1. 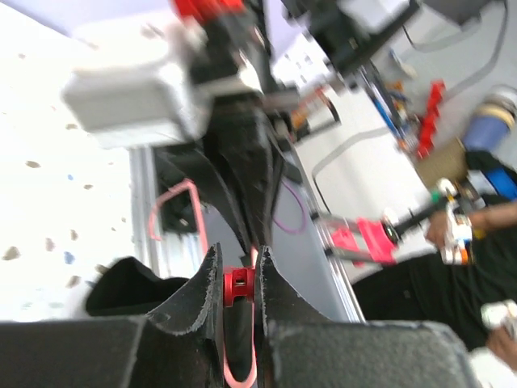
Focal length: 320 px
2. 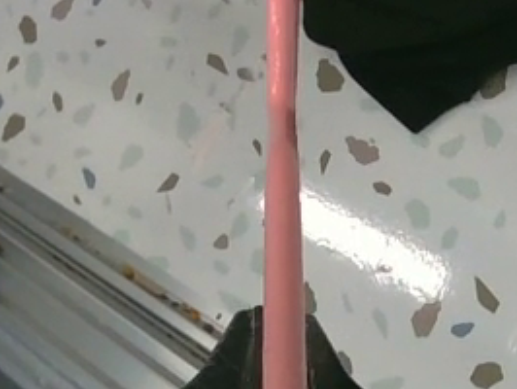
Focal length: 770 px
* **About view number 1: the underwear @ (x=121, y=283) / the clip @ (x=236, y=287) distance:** 32.3 cm.
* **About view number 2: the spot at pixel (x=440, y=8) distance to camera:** 32.8 cm.
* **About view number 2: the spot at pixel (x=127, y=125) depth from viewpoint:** 48.2 cm.
